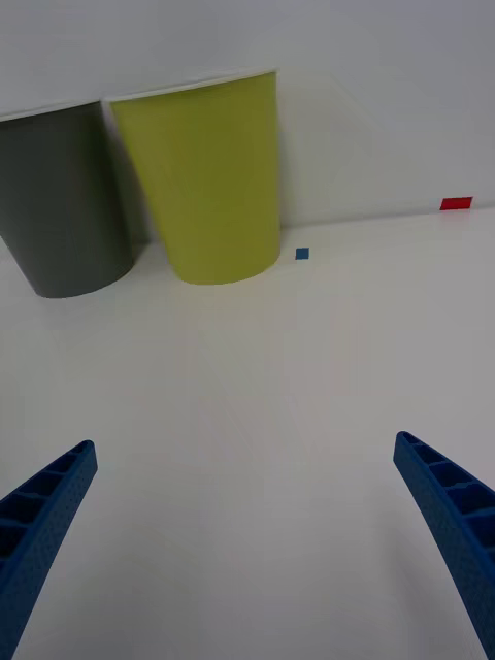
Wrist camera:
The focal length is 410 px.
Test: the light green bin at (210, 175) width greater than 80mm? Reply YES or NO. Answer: YES.
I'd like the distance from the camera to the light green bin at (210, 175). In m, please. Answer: 0.447
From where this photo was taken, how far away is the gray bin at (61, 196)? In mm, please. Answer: 489
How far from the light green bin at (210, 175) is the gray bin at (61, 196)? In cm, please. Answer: 19.1
